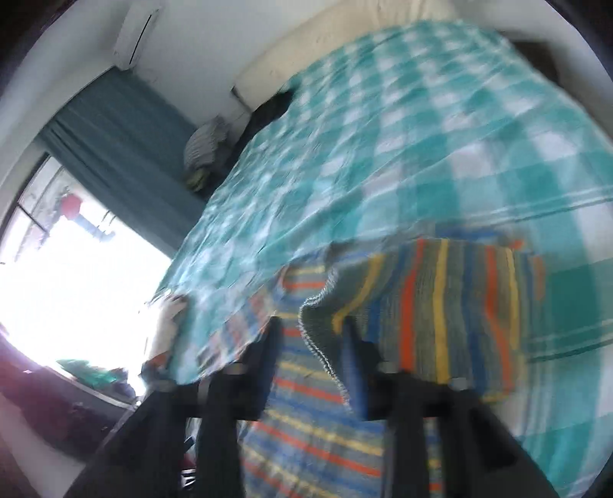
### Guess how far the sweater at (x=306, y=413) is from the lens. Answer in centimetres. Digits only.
26.6

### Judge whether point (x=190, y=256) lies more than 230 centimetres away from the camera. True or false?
False

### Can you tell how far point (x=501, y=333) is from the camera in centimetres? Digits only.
16.5

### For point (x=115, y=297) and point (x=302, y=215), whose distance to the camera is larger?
point (x=115, y=297)

